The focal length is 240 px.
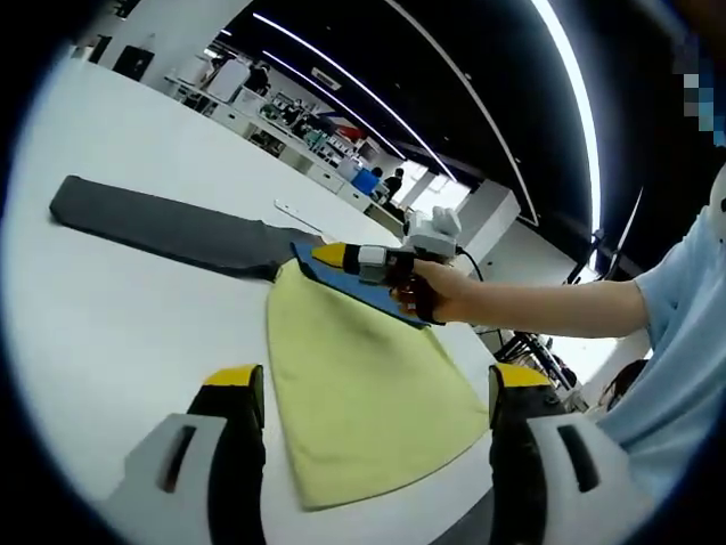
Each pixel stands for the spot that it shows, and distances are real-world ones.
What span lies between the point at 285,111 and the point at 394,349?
6.14 m

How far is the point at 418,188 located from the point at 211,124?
5.50 metres

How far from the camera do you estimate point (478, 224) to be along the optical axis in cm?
407.8

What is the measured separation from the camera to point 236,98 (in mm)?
1511

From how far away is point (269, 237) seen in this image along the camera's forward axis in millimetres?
338

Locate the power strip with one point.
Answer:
(298, 213)

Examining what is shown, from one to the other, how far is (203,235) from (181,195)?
0.09 metres

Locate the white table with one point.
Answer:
(100, 330)

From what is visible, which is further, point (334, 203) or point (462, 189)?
point (462, 189)

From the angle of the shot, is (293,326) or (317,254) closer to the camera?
(293,326)

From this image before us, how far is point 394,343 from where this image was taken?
1.115ft

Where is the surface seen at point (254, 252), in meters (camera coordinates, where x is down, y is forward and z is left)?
(-0.024, 0.280, 0.136)

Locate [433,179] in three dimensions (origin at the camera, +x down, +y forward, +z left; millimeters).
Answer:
(-2266, 5383, -1711)

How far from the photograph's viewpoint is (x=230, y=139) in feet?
2.16

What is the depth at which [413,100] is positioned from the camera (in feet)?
11.44

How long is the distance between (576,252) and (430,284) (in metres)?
5.20

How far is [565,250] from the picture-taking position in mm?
3616

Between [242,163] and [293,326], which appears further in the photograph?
[242,163]

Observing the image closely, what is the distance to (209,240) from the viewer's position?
0.768 ft
